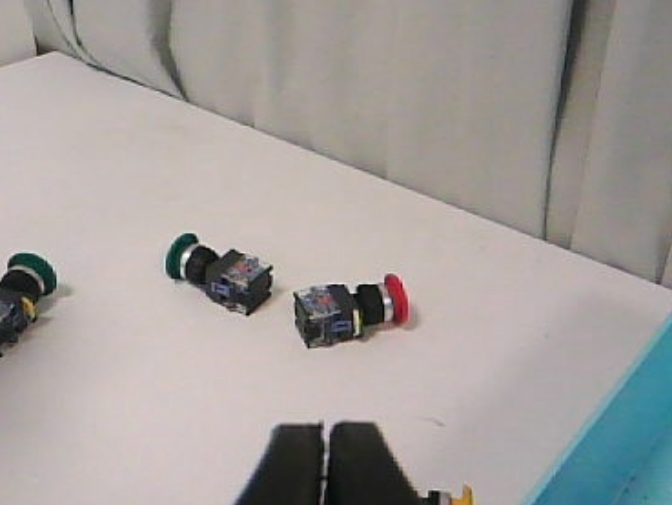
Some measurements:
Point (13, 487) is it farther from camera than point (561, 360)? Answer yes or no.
No.
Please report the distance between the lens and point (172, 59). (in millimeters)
975 mm.
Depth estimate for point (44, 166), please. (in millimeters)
850 mm.
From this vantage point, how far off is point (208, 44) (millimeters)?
927 mm.
